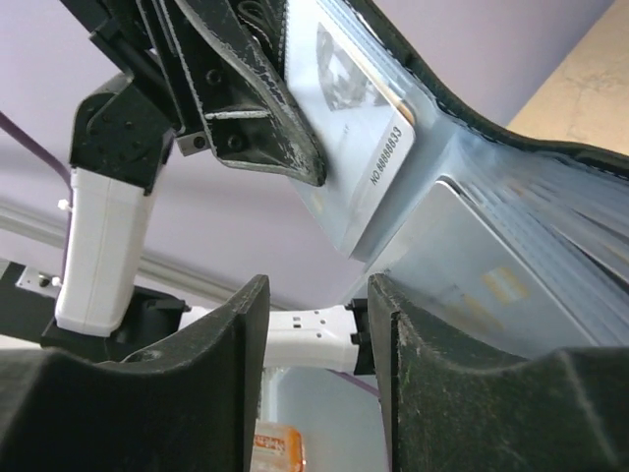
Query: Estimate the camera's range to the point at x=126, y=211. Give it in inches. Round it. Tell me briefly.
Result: Approximately 12 in.
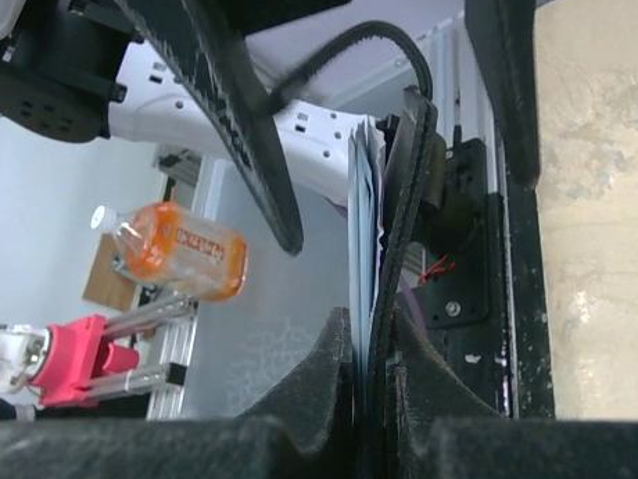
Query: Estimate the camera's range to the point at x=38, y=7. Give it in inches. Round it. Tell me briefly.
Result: Approximately 14 in.
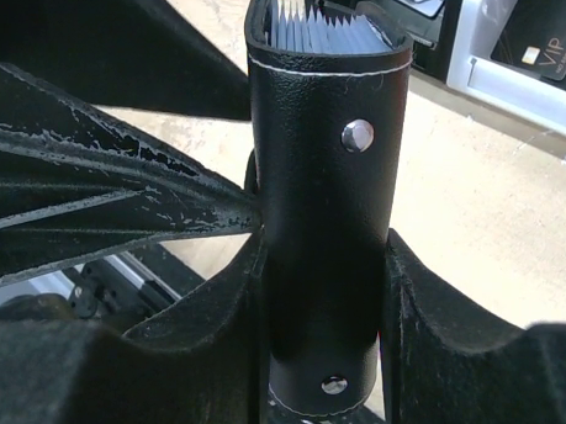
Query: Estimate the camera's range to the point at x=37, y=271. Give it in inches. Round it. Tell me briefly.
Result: Approximately 5 in.
